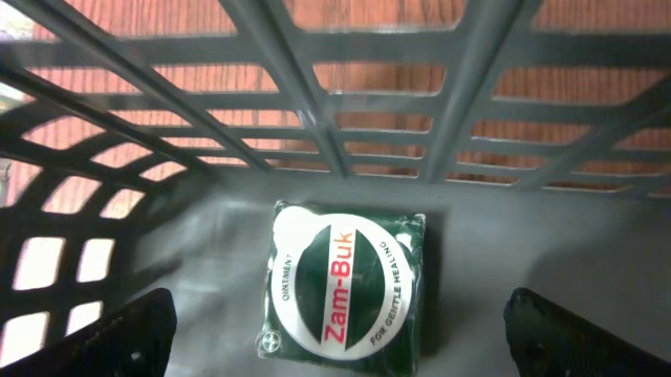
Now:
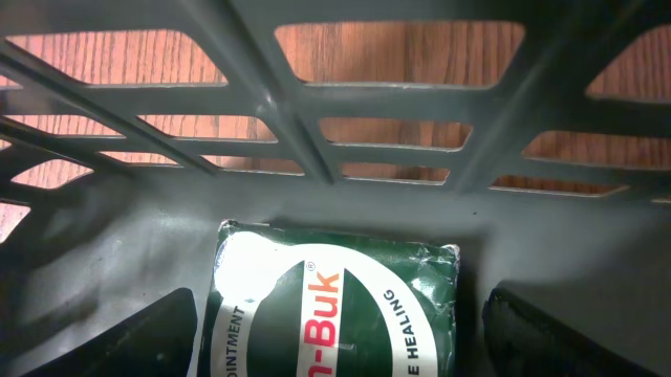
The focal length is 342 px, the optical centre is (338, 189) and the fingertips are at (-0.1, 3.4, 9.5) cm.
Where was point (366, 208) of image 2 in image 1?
[369, 194]
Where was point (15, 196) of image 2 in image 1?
[139, 185]
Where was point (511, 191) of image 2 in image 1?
[460, 182]
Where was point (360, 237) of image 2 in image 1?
[365, 210]
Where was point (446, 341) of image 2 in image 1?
[416, 271]
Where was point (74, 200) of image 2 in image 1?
[169, 189]
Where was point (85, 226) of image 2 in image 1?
[172, 208]
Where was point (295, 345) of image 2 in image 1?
[325, 276]
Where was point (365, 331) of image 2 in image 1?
[368, 267]
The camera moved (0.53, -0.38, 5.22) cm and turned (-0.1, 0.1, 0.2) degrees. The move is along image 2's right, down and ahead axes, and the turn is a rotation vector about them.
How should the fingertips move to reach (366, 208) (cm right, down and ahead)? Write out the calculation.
In image 1: (369, 194)
Lens distortion: small
Without the rotation = (369, 194) rotated by (0.1, -0.1, -0.2) degrees = (368, 193)
Parallax in y = 193 - 208 = -15 px
Pixels from centre = 193 - 189 = 4 px
Depth = (focal length * move down - pixels from centre * move ahead) / parallax = (342 * (-0.38) - 4 * 5.22) / (-15) = (-129.96 - 20.88) / (-15) = -150.84 / (-15) = 10.1 cm
Right of the camera = (x - centre x) * depth / focal length = (366 - 338) * 10.1 / 342 = 0.8 cm
Down from the camera = (y - centre y) * depth / focal length = (208 - 189) * 10.1 / 342 = 0.6 cm
Offset = (right, down, depth) - fingertips = (0.8, 0.6, 10.1) - (-0.1, 3.4, 9.5) = (0.9, -2.8, 0.6) cm
Between the fingers? no
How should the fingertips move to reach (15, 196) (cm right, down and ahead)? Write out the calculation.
In image 1: (139, 185)
Lens distortion: small
Without the rotation = (139, 185) rotated by (0.1, -0.1, -0.2) degrees = (138, 185)
Parallax in x = 138 - 15 = 123 px
Pixels from centre = 138 - 338 = -200 px
Depth = (focal length * move right - pixels from centre * move ahead) / parallax = (342 * 0.53 - (-200) * 5.22) / 123 = (181.26 - (-1044)) / 123 = 1225.26 / 123 = 10.0 cm
Right of the camera = (x - centre x) * depth / focal length = (15 - 338) * 10.0 / 342 = -9.4 cm
Down from the camera = (y - centre y) * depth / focal length = (196 - 189) * 10.0 / 342 = 0.2 cm
Offset = (right, down, depth) - fingertips = (-9.4, 0.2, 10.0) - (-0.1, 3.4, 9.5) = (-9.3, -3.2, 0.5) cm
Between the fingers? no
